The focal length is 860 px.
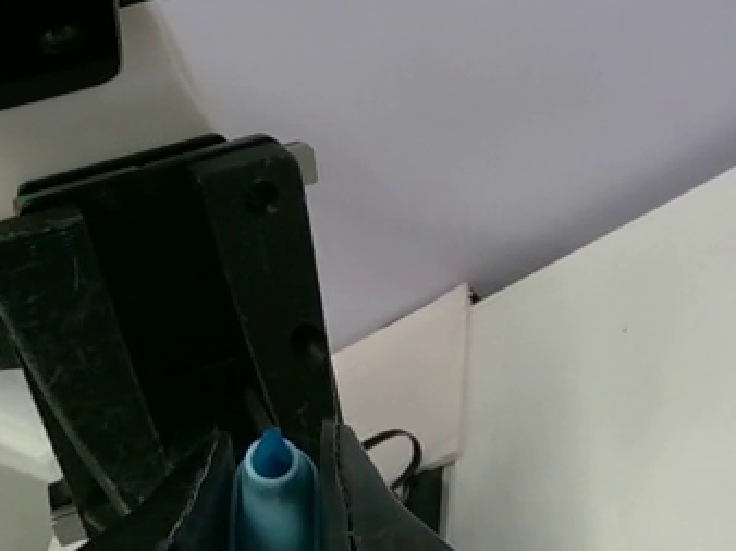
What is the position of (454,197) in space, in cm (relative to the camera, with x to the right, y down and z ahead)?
(6.5, -6.0, 67.8)

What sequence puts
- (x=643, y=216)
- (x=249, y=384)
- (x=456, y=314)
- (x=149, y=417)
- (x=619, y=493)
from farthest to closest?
1. (x=456, y=314)
2. (x=643, y=216)
3. (x=619, y=493)
4. (x=249, y=384)
5. (x=149, y=417)

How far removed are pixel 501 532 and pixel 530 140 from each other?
0.928 ft

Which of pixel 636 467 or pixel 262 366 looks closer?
pixel 262 366

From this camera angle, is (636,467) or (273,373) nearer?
(273,373)

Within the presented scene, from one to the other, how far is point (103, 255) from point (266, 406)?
1.98 inches

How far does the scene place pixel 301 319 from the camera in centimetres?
19.3

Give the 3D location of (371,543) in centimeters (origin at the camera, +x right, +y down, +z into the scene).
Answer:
(0.0, 2.9, 9.1)

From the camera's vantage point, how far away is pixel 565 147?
0.638 meters

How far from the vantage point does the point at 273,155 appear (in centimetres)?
19.2

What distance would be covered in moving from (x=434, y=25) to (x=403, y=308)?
0.259m

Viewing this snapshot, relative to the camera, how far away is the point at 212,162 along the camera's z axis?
0.634ft

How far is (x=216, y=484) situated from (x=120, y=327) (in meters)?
0.089

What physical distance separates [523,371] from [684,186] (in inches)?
7.29

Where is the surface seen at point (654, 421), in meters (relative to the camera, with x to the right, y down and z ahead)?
(0.160, 0.082, 0.489)

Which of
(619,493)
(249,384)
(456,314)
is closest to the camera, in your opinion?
(249,384)

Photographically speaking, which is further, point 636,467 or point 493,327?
point 493,327

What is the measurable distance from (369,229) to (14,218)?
1.752 feet

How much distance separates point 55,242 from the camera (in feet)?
0.578

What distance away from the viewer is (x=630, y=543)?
1.460 ft

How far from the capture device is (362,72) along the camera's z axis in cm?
62.0

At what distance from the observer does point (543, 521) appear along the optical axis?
1.620ft

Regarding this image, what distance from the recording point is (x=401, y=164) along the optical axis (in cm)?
66.5
